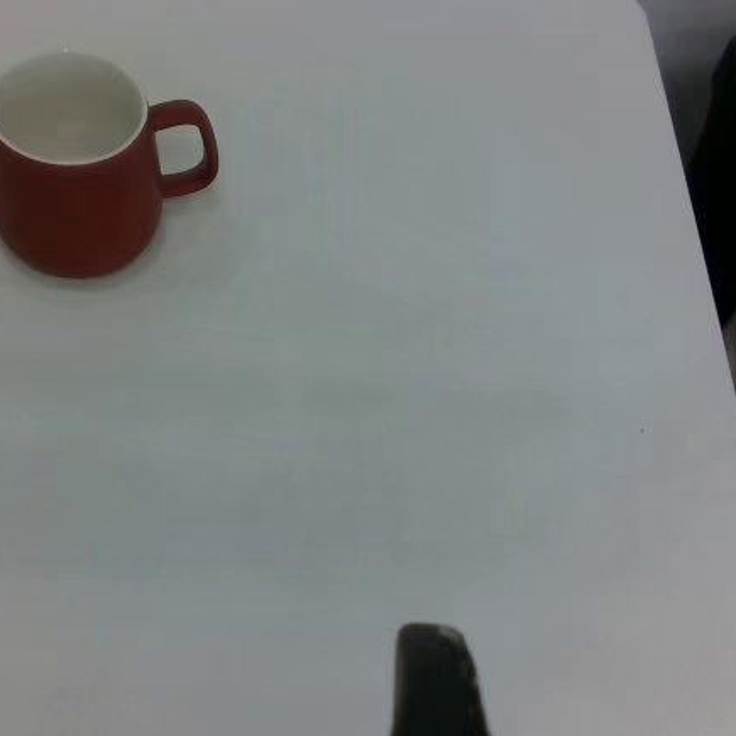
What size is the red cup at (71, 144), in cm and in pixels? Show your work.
Real size: about 10.7 cm
Edge pixels: (2, 75), (155, 228)
Size in pixels = sqrt((155 - 2)^2 + (228 - 75)^2) = 216 px
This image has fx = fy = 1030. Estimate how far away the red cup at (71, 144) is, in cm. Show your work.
Depth = focal length * real size / size in pixels = 1030 * 10.7 / 216 = 51.0 cm
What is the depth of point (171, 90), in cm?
63.1
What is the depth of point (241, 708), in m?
0.461
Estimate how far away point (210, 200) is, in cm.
59.5
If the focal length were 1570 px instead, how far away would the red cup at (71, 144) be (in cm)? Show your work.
Depth = focal length * real size / size in pixels = 1570 * 10.7 / 216 = 77.8 cm
